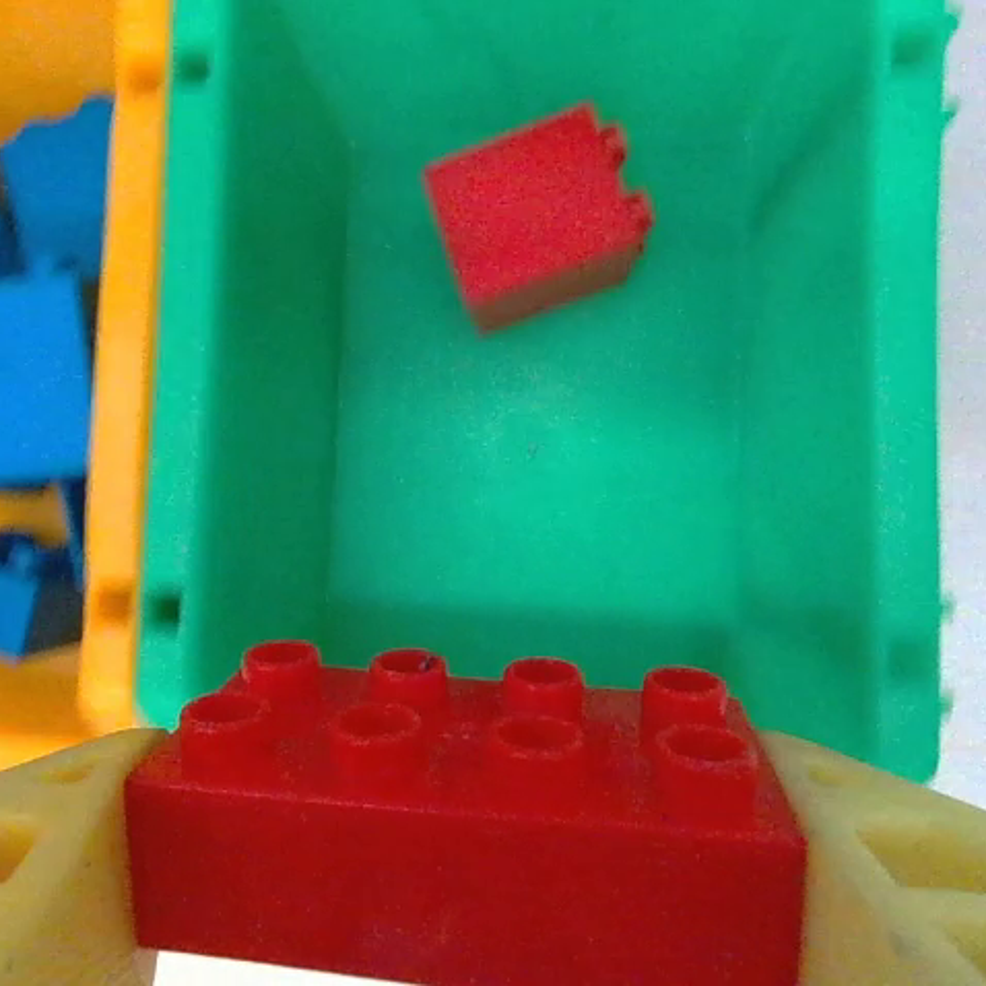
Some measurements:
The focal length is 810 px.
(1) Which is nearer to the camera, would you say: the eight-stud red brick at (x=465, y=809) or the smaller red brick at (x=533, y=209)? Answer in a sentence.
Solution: That's the eight-stud red brick.
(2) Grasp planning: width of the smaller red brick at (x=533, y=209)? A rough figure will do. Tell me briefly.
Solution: About 0.04 metres across.
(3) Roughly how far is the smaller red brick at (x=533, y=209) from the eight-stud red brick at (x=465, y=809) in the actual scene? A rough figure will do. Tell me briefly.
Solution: About 0.13 metres.
